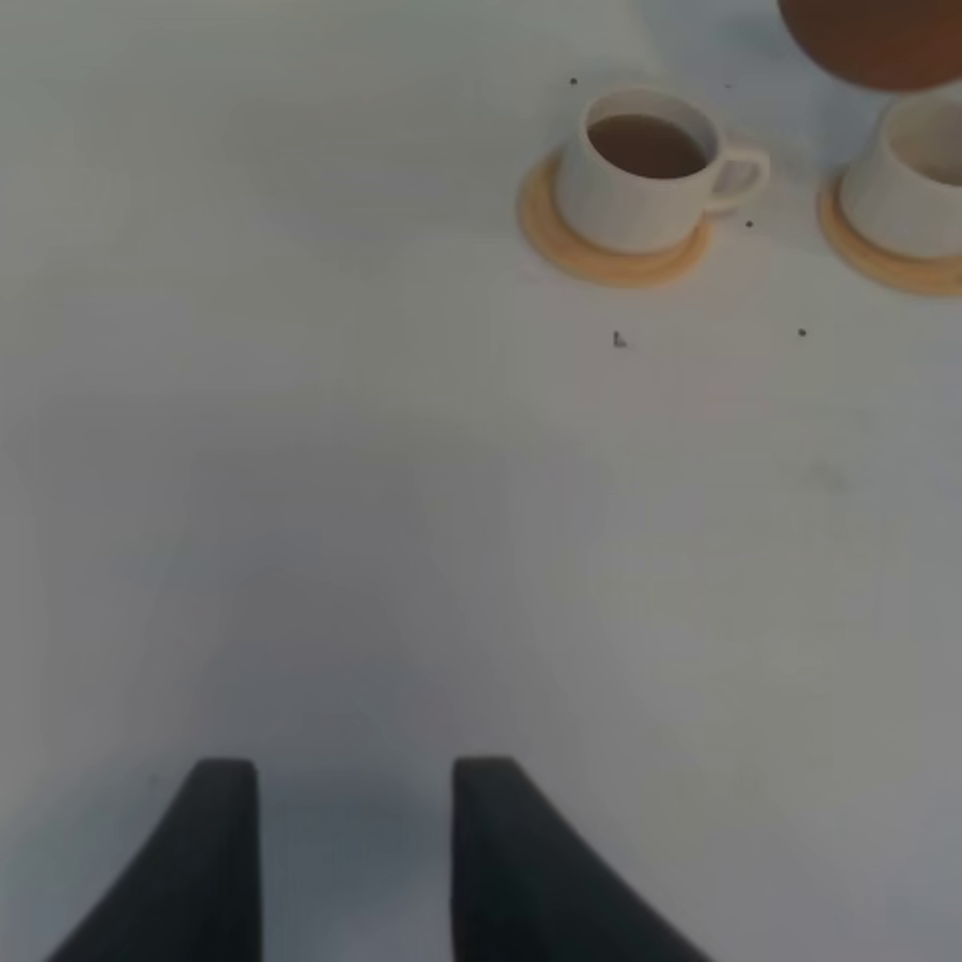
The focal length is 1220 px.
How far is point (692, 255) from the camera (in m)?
0.475
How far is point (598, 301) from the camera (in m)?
0.460
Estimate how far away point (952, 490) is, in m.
0.420
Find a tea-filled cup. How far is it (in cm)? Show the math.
Pixel: (642, 165)
Endpoints: (622, 252), (696, 105)
Size in pixels = √((696 − 622)² + (252 − 105)²) = 165 px
Physical size ≈ 5.9 cm
Depth = focal length × physical size / size in pixels = 1220 × 5.9 / 165 = 43.6 cm
